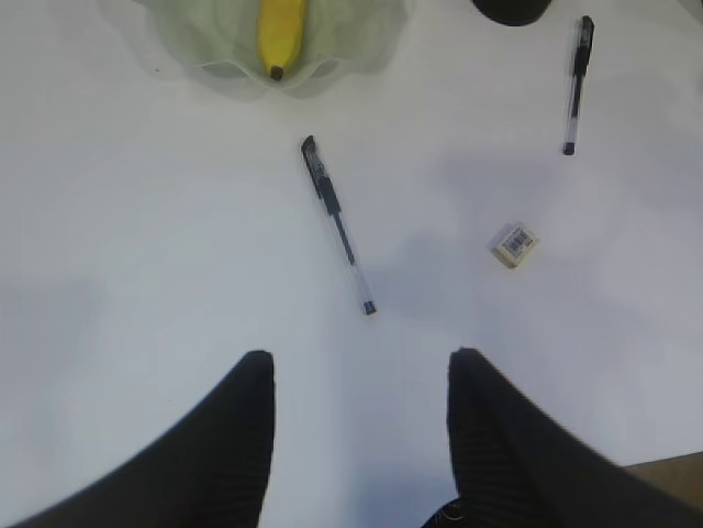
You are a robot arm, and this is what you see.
For my lab report, what is the width of the small eraser @ (519, 242)? Measure in centimeters.
2.1
Work out how long the small eraser @ (519, 242) is. Measure in centimeters.
3.5
Estimate depth: the banana @ (281, 17). Measure in centimeters.
42.3
